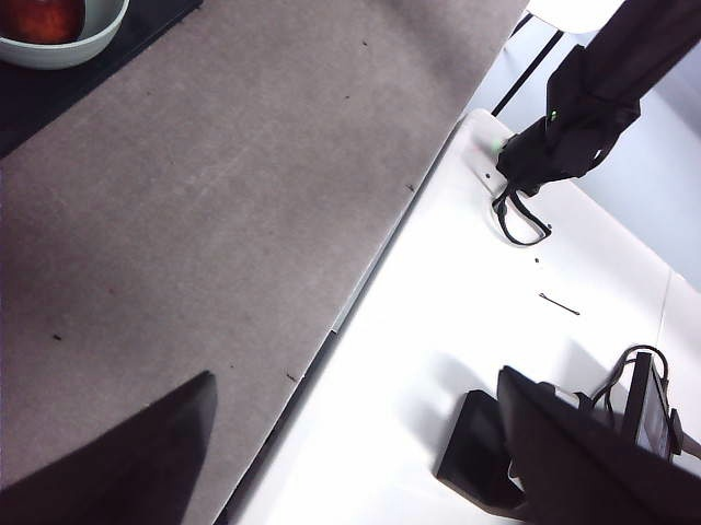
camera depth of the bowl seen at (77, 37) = 14.1 inches
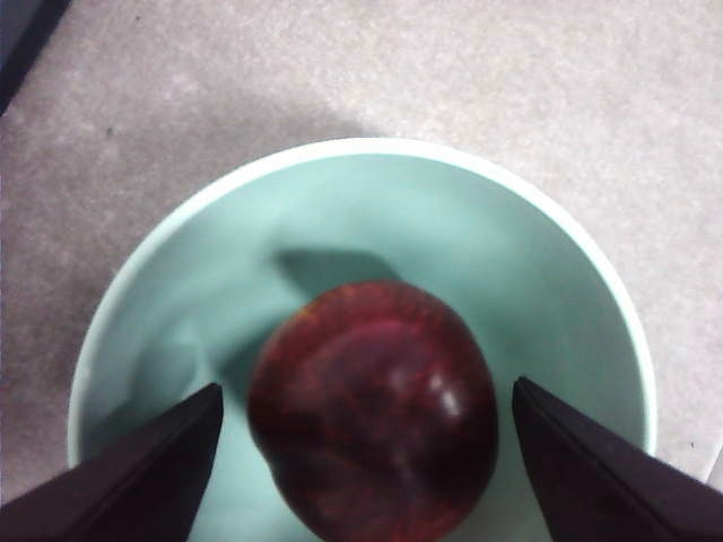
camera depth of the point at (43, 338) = 5.9 inches
